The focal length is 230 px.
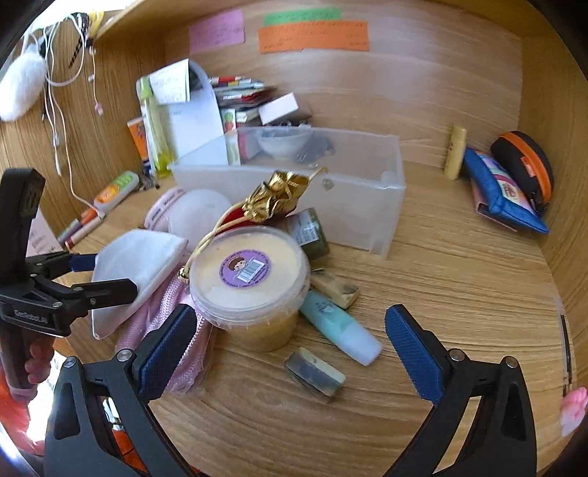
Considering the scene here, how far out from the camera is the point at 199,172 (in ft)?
0.724

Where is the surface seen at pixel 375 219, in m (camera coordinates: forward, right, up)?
(0.181, 0.072, 0.021)

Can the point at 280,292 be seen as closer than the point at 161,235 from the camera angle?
Yes

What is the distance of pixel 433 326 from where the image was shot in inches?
5.73

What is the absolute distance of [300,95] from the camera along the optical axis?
0.372 metres

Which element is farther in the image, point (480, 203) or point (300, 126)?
point (300, 126)

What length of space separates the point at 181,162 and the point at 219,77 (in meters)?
0.254

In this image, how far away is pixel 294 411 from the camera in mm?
113

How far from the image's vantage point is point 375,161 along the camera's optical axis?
0.292m

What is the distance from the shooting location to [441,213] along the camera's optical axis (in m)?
0.253

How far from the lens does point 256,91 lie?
0.308 m

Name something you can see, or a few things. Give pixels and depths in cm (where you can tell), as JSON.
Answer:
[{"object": "clear storage bin", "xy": [331, 191]}, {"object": "purple sticker", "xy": [250, 279], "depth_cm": 11.3}, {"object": "teal tube", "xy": [338, 327], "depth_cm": 14.2}]

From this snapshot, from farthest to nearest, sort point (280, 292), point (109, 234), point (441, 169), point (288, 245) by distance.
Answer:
point (441, 169), point (109, 234), point (288, 245), point (280, 292)

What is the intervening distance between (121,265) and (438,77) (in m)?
0.510

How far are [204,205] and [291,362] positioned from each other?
0.516 ft

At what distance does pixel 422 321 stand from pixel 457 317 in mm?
38

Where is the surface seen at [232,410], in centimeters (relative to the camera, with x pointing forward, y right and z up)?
(11.4, -3.7, -10.7)

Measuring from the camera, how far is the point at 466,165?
0.941 ft
